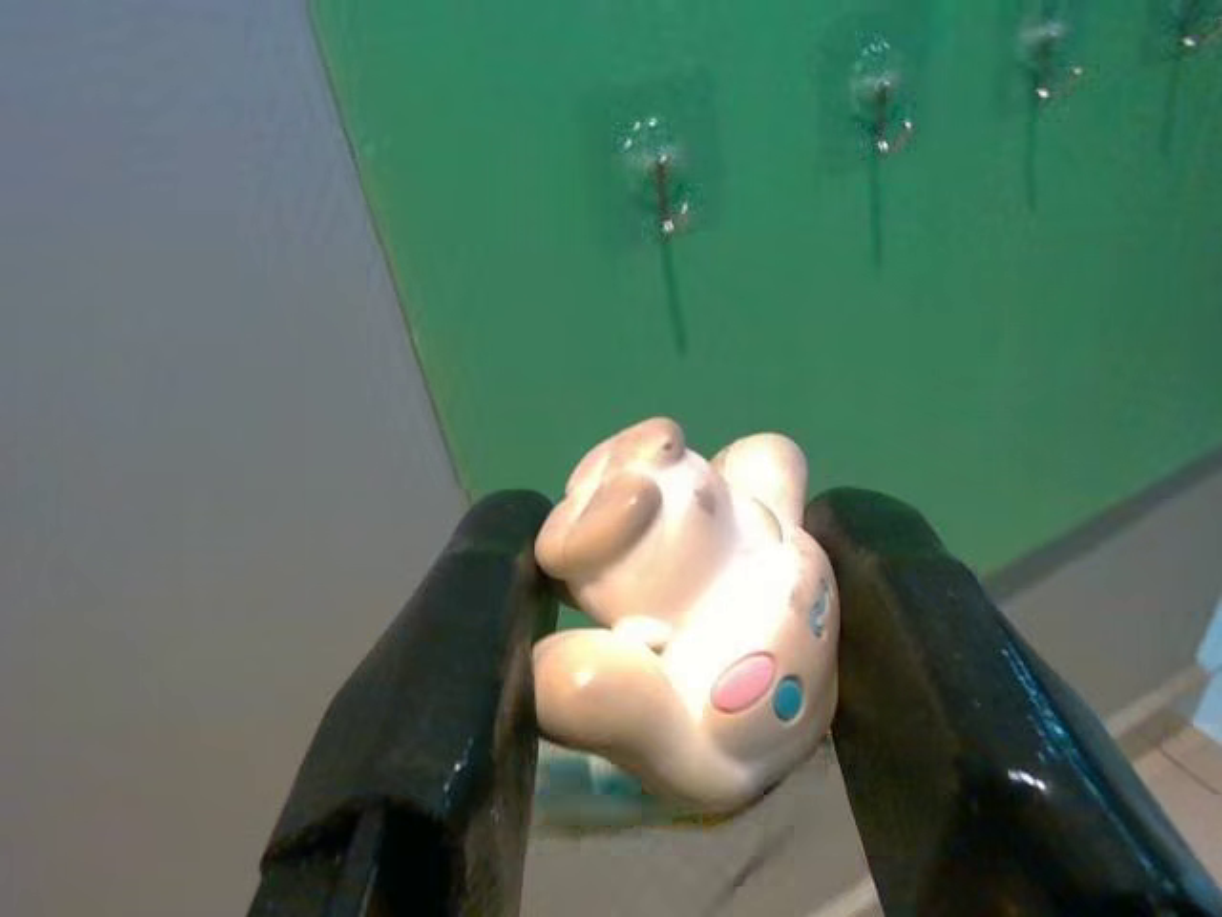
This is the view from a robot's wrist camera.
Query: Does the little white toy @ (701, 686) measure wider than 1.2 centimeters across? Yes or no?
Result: yes
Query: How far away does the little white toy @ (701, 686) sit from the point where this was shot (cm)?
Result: 7 centimeters
